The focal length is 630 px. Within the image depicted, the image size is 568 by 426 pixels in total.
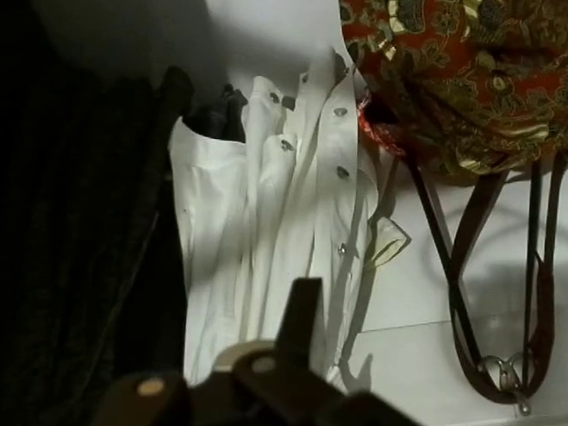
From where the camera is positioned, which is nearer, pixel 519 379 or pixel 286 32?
pixel 519 379

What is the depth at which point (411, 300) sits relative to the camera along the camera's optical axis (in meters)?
0.780

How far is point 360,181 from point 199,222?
0.192 metres

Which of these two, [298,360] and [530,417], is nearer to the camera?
[298,360]

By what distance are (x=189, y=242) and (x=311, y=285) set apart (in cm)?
58.7

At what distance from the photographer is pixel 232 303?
696 millimetres

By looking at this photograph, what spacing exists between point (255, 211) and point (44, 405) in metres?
0.280

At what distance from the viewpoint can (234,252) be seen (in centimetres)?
71.5

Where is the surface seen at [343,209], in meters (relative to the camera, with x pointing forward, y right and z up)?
(0.728, 0.069, 0.004)

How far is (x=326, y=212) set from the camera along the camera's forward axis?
0.722 meters

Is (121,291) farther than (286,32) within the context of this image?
No

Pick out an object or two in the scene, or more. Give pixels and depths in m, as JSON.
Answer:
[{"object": "metal hook", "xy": [507, 375], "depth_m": 0.690}, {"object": "white buttoned shirt", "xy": [276, 208], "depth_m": 0.724}]

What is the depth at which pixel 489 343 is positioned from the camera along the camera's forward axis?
0.714m

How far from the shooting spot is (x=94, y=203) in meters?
0.694

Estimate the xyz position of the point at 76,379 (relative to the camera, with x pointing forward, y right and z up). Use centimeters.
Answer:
(62.2, -19.2, -15.6)

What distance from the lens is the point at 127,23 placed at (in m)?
0.959

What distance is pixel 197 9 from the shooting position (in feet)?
3.055

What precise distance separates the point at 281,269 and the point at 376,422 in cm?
60.8
